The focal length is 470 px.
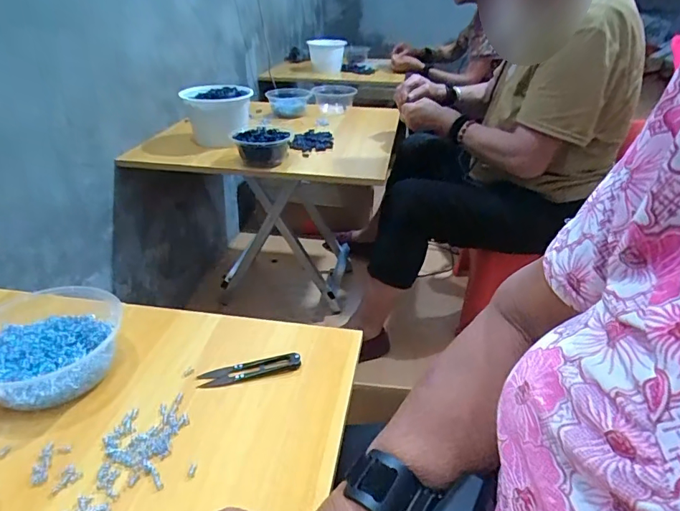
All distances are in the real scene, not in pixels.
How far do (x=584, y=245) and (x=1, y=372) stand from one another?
0.497 metres

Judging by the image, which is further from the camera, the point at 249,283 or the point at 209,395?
the point at 249,283

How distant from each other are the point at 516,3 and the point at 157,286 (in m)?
1.047

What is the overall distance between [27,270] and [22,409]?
18.84 inches

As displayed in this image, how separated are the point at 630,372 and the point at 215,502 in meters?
0.316

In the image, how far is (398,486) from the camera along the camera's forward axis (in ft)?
0.981

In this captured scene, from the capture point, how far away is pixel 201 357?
50.2cm

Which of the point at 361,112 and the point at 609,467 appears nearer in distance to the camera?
the point at 609,467

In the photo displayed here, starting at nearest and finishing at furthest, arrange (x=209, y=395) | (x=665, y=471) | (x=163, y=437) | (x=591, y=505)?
1. (x=665, y=471)
2. (x=591, y=505)
3. (x=163, y=437)
4. (x=209, y=395)

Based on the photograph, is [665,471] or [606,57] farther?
[606,57]

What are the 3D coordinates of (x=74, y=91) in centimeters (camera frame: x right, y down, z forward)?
(-55.6, -34.3, 98.3)

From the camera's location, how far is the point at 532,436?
0.217 metres

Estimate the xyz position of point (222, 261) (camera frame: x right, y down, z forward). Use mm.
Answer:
(-394, 21, 1581)

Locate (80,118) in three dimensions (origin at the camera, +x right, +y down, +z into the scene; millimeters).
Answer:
(-575, -303, 1043)

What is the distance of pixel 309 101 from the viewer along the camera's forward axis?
1411mm

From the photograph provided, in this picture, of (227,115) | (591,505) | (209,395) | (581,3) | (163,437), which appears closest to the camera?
(591,505)

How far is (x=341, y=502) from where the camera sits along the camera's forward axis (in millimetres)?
300

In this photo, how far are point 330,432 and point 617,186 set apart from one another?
30.2cm

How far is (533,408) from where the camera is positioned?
0.723ft

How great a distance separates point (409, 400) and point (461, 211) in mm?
747

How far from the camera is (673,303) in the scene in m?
0.186

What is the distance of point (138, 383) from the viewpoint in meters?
0.462

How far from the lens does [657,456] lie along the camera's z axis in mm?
165
